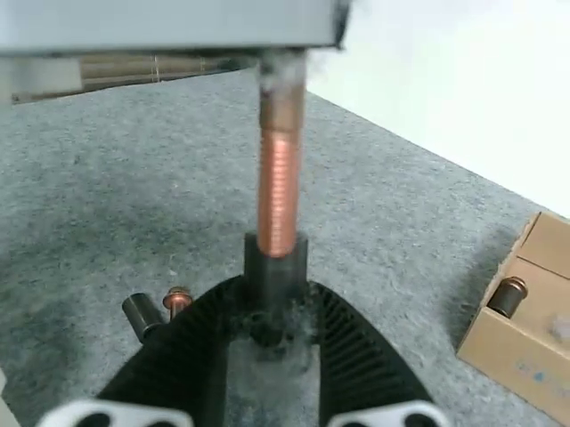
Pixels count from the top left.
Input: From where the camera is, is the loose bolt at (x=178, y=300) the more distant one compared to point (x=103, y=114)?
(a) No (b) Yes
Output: a
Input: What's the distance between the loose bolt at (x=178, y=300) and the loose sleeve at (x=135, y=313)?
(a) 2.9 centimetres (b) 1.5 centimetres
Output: a
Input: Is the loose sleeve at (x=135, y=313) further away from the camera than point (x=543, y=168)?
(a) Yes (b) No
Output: b
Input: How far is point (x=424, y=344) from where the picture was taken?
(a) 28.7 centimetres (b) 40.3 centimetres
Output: a
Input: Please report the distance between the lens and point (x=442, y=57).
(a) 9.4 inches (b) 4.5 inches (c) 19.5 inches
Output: c
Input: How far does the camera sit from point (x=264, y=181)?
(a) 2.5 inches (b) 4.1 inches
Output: b
